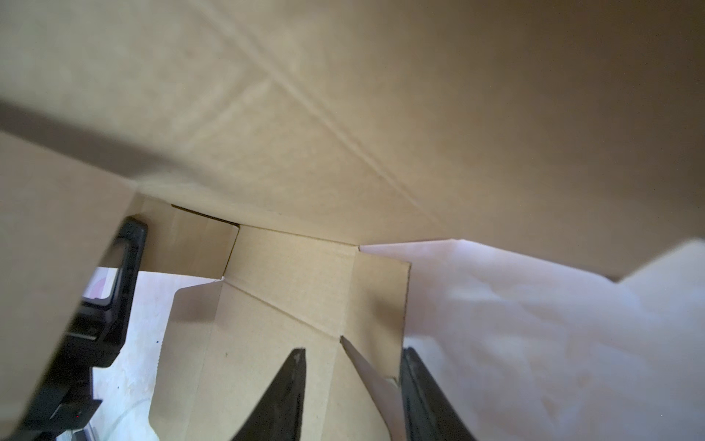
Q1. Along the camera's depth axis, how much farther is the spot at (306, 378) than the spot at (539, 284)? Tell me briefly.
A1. 55 mm, approximately.

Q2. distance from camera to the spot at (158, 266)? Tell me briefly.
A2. 195 mm from the camera.

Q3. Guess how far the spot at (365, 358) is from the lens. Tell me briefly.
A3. Roughly 131 mm from the viewpoint.

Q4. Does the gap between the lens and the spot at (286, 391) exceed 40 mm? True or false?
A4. true

